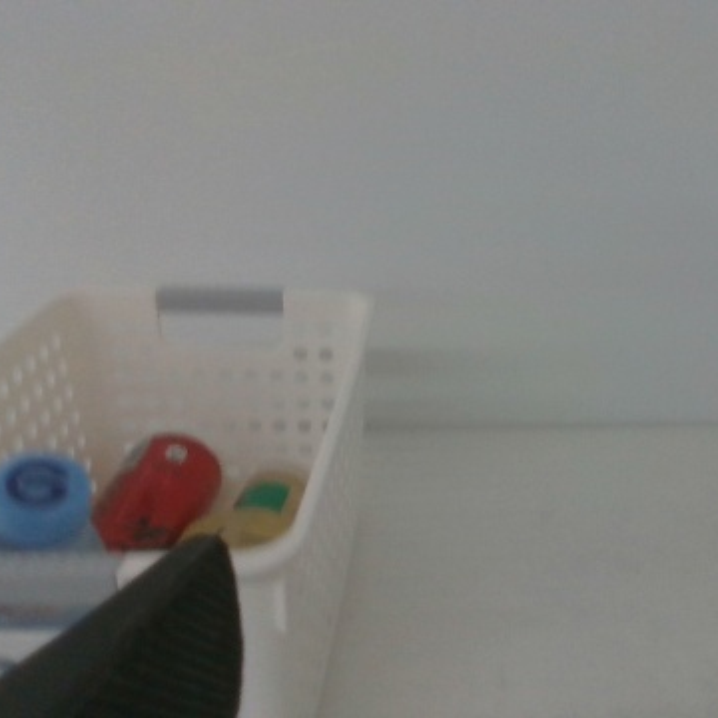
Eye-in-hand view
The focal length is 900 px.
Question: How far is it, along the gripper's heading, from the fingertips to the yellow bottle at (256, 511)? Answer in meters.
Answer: Approximately 0.306 m.

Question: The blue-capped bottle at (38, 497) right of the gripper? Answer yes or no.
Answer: no

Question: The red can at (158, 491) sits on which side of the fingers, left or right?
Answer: Left, judging by the image.

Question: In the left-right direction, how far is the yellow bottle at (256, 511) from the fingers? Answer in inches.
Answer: It's 4.8 in left.

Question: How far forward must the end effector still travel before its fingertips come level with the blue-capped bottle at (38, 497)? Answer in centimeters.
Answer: 16.5 cm from the fingertips.

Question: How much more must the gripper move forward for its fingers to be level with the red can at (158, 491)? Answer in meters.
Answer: Estimated 0.311 m.

